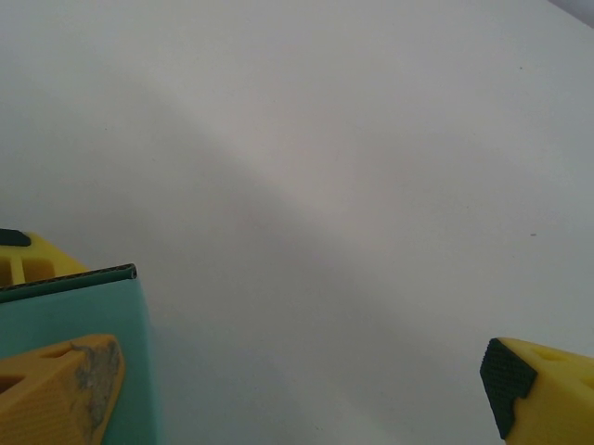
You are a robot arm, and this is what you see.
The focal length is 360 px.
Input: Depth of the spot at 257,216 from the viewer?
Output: I'd say 0.228 metres.
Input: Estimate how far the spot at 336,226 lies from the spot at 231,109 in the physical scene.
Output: Estimated: 0.112 metres.
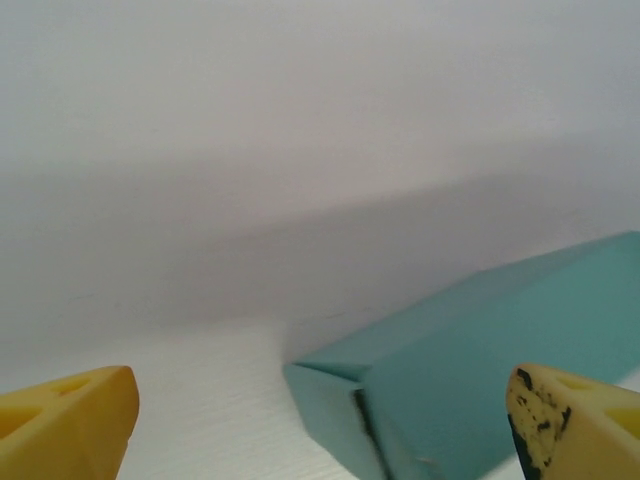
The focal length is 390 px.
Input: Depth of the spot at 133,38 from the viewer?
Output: I'd say 0.225 metres.
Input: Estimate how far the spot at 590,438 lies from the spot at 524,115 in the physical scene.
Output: Estimated: 0.295 metres.
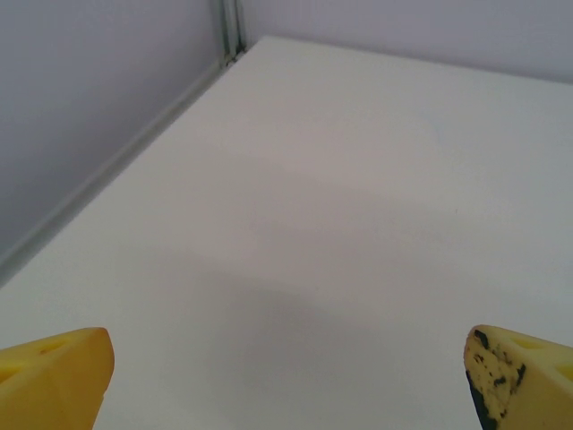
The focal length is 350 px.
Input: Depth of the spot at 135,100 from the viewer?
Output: I'd say 0.387 metres.
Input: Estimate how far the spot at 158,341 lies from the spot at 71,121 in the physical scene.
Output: Estimated: 0.229 metres.
